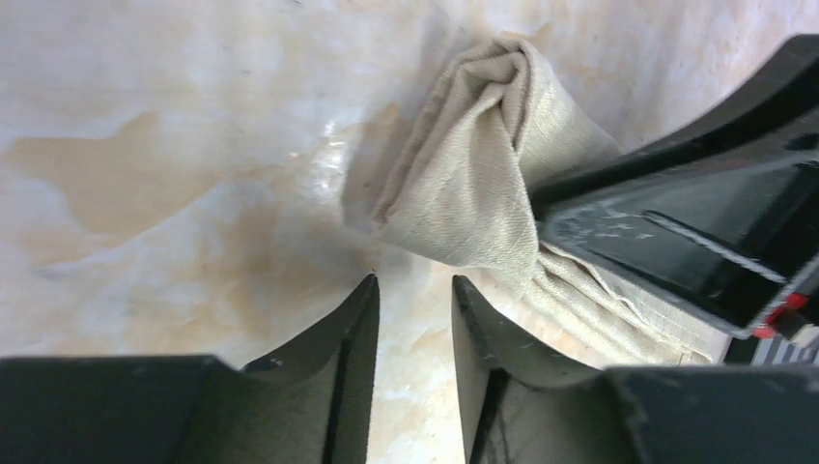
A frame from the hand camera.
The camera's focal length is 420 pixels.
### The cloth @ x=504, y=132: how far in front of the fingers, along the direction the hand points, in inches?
1.1 inches along the approach axis.

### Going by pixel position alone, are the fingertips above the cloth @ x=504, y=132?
No.

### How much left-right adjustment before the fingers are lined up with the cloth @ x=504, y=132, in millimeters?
About 28 millimeters to the right.

